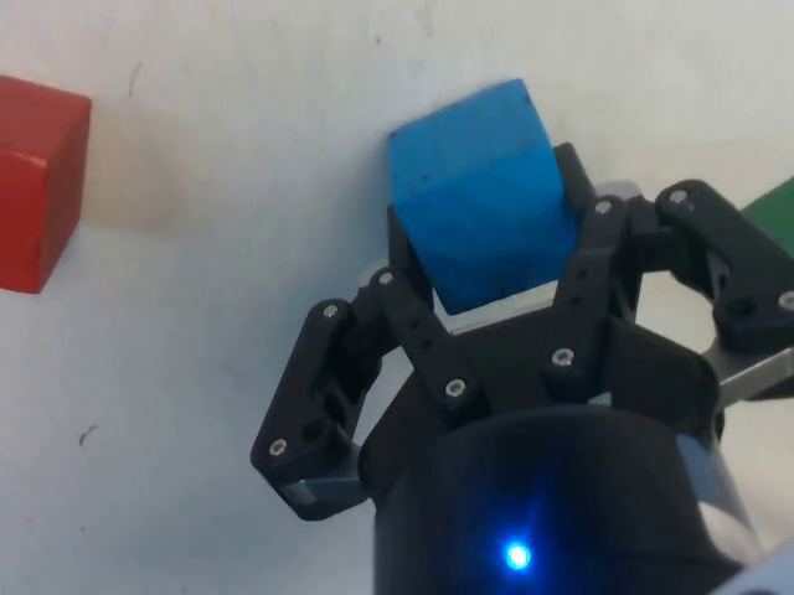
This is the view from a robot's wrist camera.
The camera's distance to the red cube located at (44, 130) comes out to twenty-three centimetres.
